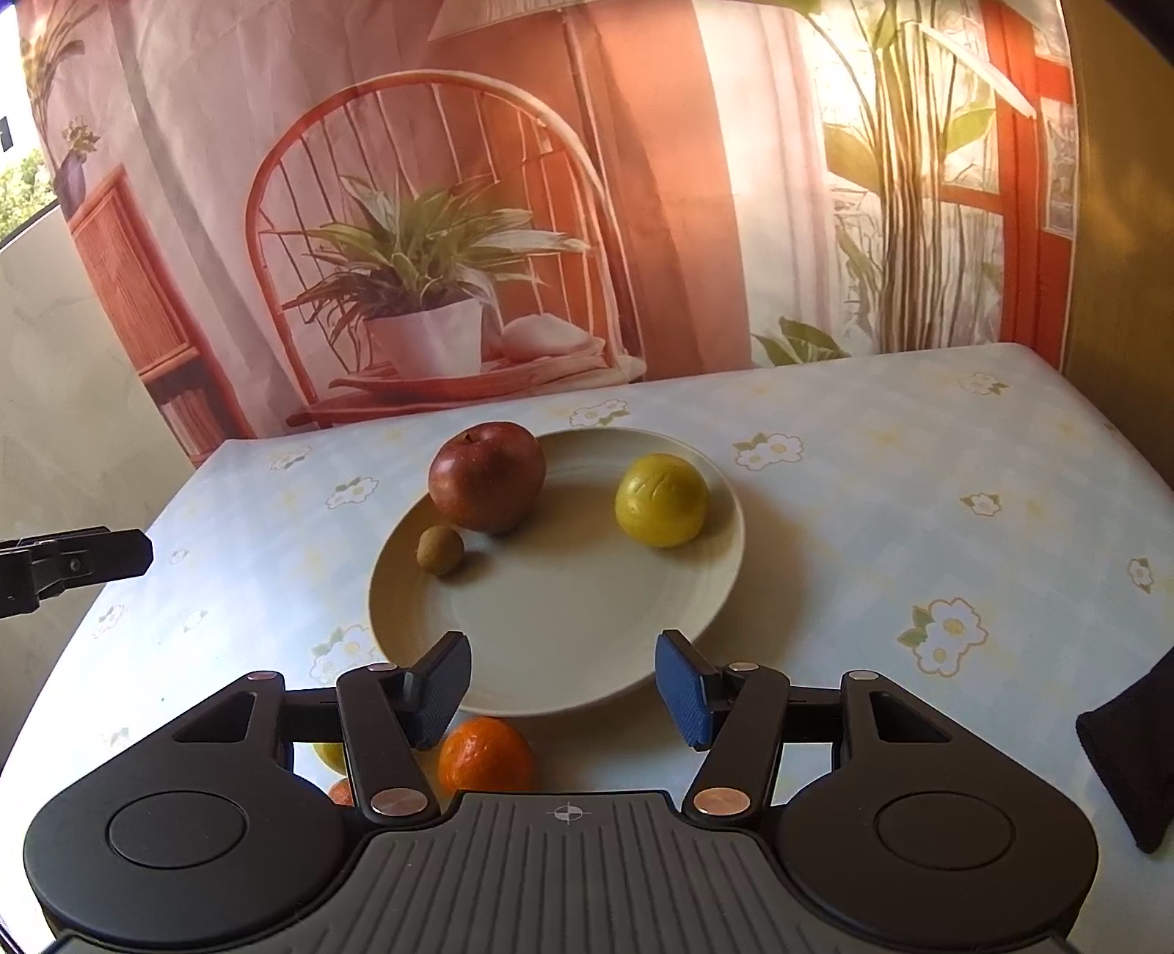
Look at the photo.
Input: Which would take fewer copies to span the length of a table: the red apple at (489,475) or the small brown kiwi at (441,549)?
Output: the red apple
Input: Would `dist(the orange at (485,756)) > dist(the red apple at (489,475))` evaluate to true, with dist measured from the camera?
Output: no
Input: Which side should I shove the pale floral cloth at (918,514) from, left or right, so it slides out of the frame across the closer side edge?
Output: left
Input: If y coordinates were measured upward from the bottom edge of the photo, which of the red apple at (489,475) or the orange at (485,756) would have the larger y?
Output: the red apple
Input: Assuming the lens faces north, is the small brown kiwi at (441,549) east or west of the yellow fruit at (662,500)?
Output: west
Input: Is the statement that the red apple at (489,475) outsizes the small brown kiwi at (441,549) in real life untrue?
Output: no
